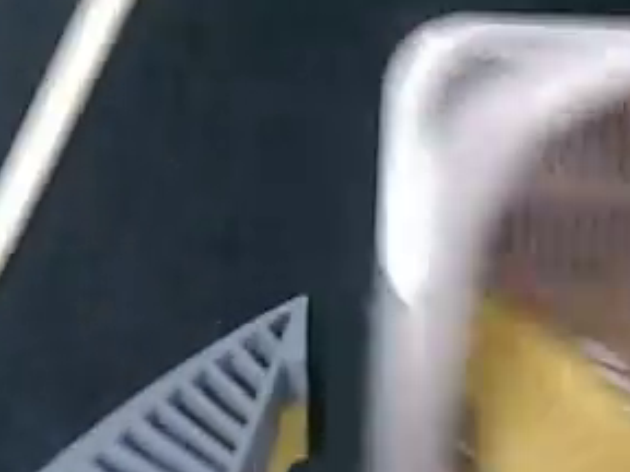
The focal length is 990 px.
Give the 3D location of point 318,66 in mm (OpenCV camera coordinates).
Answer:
(1, -38, 222)

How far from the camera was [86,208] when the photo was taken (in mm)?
234

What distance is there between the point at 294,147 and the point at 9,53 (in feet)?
0.220

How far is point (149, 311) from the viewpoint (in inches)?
9.41

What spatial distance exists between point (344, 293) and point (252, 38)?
63 millimetres

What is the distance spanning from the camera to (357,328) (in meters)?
0.237

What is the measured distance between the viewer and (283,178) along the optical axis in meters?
0.229

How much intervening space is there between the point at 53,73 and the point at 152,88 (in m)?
0.022

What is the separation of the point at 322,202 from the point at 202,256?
31mm

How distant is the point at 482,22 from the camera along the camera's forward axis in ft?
0.713

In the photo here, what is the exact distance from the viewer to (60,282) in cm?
23.9

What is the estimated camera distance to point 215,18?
221mm

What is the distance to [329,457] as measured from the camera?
9.65 inches

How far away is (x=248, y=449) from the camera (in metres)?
0.109

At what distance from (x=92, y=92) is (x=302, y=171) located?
5.1 centimetres

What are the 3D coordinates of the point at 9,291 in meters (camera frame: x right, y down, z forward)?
(-0.072, 0.013, 0.240)

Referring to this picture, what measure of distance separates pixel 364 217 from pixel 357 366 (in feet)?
0.119

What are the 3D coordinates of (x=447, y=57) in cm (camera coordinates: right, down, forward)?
(3.0, -4.0, 21.9)
